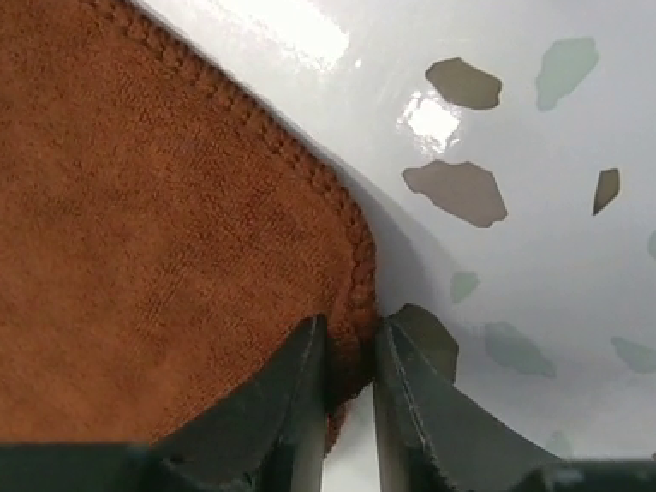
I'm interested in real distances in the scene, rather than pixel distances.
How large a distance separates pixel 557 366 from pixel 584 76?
0.059m

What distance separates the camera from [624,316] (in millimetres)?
126

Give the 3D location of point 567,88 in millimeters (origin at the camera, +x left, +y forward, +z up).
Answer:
(-41, 114, 27)

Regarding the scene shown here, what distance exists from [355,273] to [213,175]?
39mm

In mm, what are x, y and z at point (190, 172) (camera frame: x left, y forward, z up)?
(31, 153, 16)

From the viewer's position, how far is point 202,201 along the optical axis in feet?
0.509

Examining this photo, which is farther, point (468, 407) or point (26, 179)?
point (26, 179)

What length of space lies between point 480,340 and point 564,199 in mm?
36

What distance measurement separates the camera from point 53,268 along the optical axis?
0.606 feet

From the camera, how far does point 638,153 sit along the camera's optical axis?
11.4 centimetres

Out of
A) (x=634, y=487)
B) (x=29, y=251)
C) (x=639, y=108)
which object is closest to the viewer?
(x=634, y=487)

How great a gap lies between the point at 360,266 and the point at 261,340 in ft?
0.124

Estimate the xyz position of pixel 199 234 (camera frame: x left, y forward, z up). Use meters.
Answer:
(0.030, 0.160, 0.003)

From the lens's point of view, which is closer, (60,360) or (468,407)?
(468,407)

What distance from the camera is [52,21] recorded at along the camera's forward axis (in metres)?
0.151

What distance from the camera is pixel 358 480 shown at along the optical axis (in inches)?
6.87

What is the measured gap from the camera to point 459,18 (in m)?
0.117

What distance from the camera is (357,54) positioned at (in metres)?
0.127

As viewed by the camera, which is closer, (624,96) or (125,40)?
(624,96)

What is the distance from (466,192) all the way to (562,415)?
53 millimetres

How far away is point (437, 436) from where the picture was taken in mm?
81

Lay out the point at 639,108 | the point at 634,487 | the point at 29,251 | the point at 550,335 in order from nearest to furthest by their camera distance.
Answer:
the point at 634,487 → the point at 639,108 → the point at 550,335 → the point at 29,251

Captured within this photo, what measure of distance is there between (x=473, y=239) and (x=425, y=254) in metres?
0.011
